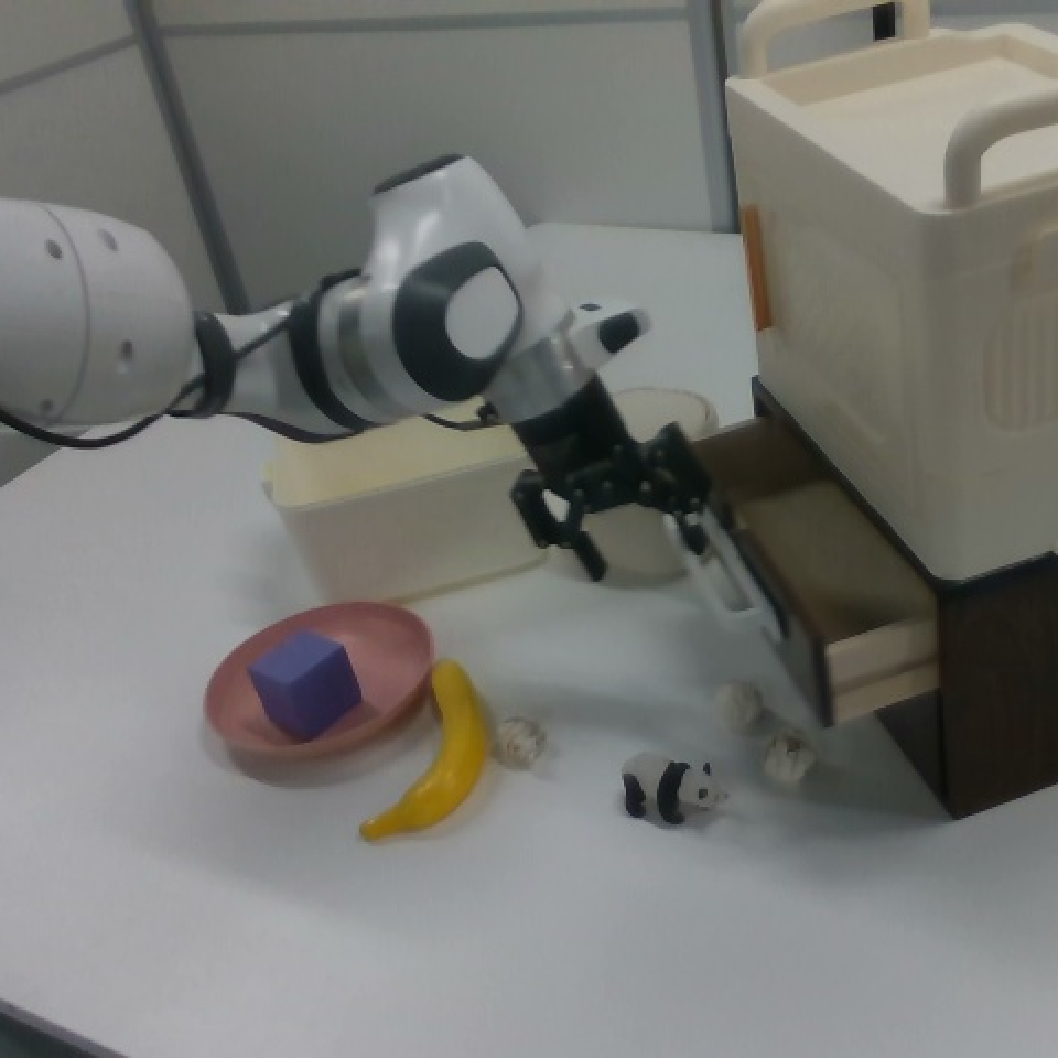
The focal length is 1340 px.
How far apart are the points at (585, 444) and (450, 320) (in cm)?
16.9
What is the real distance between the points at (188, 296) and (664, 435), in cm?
38.9
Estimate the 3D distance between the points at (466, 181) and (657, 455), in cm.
23.4
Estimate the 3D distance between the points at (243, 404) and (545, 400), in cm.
20.0
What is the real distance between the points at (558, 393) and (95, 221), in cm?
35.2
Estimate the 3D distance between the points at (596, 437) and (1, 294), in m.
0.44
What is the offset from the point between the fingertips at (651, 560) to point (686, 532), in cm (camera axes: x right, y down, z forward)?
2.8, -2.3, -4.0
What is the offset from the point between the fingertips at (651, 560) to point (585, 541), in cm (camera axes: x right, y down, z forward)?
-5.2, -1.6, 0.4
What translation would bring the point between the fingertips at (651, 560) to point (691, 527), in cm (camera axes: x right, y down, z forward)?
3.1, -2.6, -3.9
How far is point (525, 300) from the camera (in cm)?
90.1
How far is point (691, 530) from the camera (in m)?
1.01
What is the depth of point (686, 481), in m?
0.98
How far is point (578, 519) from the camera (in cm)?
101.8
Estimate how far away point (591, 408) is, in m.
0.95
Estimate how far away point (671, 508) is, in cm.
99.8
